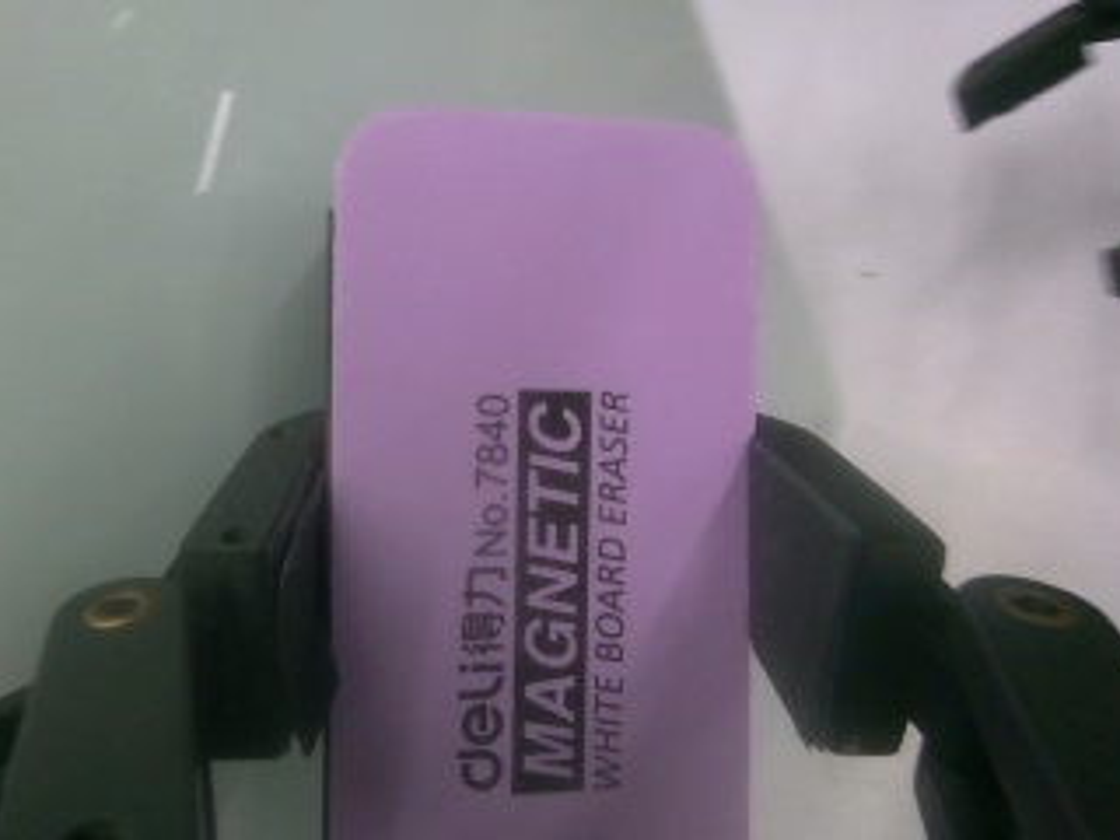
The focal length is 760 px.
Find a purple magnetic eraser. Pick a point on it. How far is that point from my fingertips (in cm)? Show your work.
Where the fingertips would meet: pixel (524, 463), depth ≈ 11.2 cm
Purple magnetic eraser: pixel (544, 250), depth ≈ 7.8 cm
Forward = object depth - fingertip depth = 7.8 - 11.2 = -3.4 cm
Right of the fingertips ≈ -0.1 cm
Down from the fingertips ≈ -2.4 cm
Distance = √(forward² + right² + down²) = √((-3.4)² + (-0.1)² + (-2.4)²) = 4.2 cm
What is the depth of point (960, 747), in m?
0.06
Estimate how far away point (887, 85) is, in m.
0.37
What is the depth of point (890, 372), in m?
0.28
